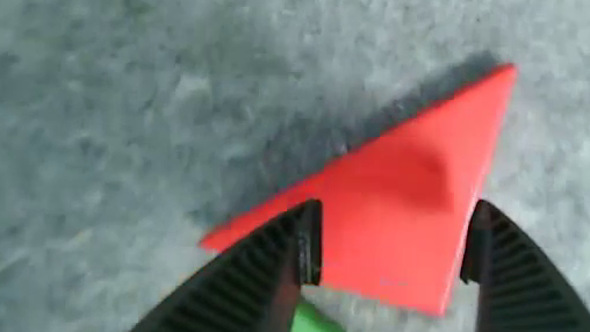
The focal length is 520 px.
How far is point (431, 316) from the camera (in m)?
0.146
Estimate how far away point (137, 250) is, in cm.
15.0
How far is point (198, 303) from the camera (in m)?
0.089
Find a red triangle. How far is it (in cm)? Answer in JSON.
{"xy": [397, 199], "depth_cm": 13.9}
